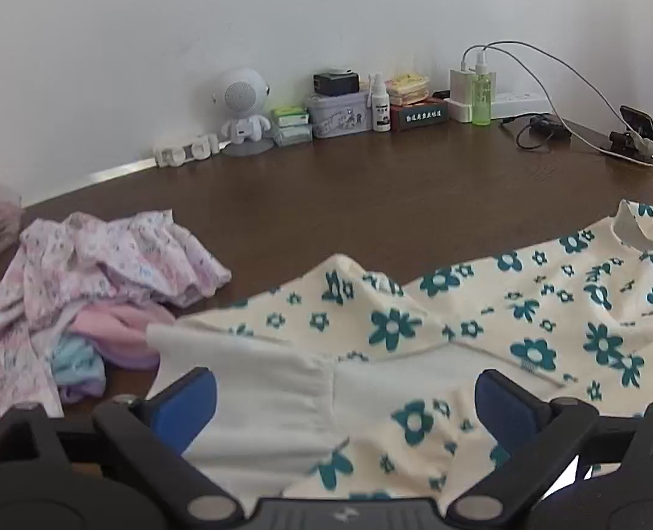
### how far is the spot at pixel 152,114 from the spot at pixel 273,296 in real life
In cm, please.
49.1 cm

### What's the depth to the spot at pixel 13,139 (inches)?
23.3 in

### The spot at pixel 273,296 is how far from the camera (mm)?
330 mm

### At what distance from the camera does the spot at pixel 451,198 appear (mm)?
483 mm

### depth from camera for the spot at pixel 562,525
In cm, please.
5.1 cm

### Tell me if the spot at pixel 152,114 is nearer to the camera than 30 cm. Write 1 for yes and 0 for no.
0

